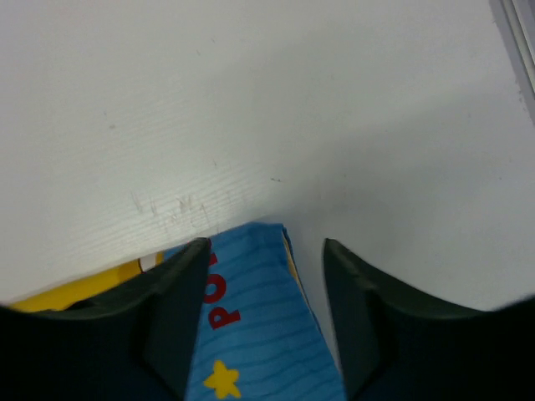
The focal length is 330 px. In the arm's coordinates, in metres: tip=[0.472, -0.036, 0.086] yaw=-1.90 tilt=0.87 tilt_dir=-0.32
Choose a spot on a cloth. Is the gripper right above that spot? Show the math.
Cloth: at (261, 347)
Where the gripper would land: (269, 231)
Offset right in the picture ≈ -0.006 m
Offset up in the picture ≈ -0.078 m
Picture right, in the arm's axes = (cos(yaw), sin(yaw)) = (cos(-1.90), sin(-1.90)) = (-0.323, -0.946)
Picture up, in the arm's axes = (-sin(yaw), cos(yaw)) = (0.946, -0.323)
Move = offset right × picture right + offset up × picture up = -0.006 × (-0.323, -0.946) + (-0.078) × (0.946, -0.323) = (-0.072, 0.031) m
New position = tip + move = (0.472, -0.036) + (-0.072, 0.031) = (0.400, -0.005) m
Distance to move = √((-0.072)² + 0.031²) = 0.078 m
Lined up (within 0.02 m)? 0.078 ≥ 0.02, so no
